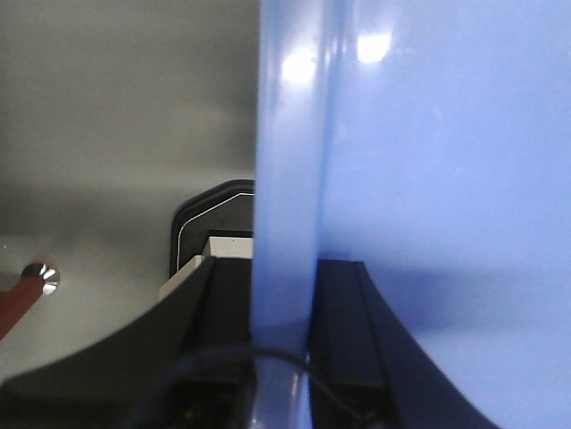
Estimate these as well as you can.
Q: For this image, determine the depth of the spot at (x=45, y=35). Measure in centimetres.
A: 109.0 cm
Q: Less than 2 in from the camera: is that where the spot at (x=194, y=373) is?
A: nope
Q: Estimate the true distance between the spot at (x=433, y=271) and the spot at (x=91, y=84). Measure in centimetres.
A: 96.1 cm
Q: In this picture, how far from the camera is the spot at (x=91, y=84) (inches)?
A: 37.3 in
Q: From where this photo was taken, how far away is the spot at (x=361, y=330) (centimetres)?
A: 8.6 cm
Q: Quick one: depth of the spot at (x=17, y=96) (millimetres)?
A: 1060 mm
